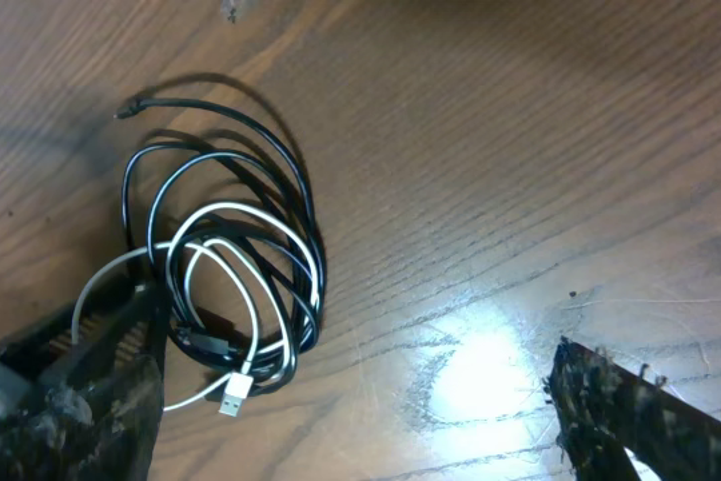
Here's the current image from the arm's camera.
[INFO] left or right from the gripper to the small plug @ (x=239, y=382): left
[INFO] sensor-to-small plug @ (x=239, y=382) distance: 11 inches
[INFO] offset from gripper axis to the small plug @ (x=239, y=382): 3 inches left and 5 inches down
